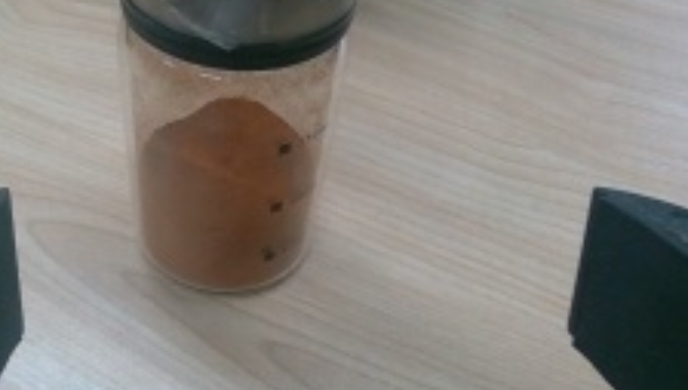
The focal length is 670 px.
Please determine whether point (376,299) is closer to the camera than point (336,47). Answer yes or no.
No.
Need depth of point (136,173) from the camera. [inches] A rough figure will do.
About 7 inches.
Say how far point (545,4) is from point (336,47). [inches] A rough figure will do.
About 10 inches.
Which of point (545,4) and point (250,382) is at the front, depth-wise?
Point (250,382).
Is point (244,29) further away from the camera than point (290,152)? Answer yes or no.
No.
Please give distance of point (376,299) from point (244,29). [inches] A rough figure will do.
About 4 inches.
